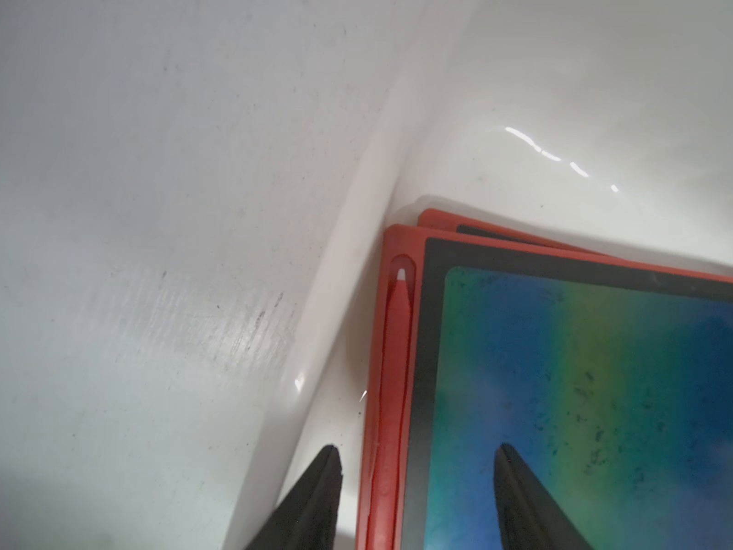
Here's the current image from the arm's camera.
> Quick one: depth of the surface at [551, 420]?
Approx. 12.0 cm.
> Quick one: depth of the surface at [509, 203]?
Approx. 12.5 cm.
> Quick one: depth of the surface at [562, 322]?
Approx. 11.8 cm.
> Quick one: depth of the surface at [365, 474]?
Approx. 10.9 cm.
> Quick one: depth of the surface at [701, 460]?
Approx. 13.2 cm.
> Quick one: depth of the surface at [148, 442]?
Approx. 12.9 cm.
